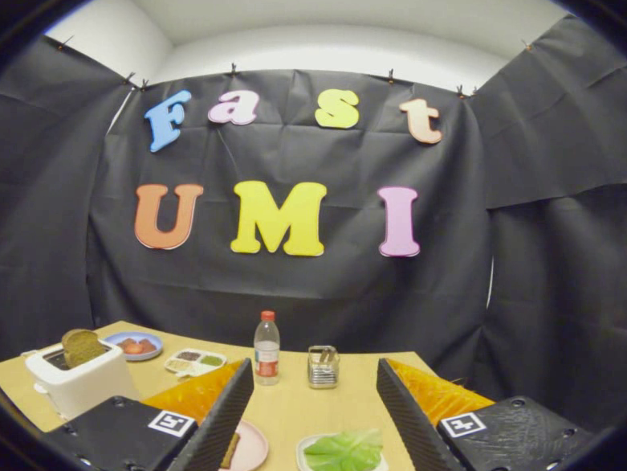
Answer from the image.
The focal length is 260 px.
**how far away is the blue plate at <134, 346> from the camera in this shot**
Approximately 58.3cm.

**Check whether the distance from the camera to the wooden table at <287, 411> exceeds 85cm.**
No.

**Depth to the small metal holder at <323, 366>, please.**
Approximately 56.5cm.

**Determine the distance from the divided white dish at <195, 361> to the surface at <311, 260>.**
Approximately 58.3cm.

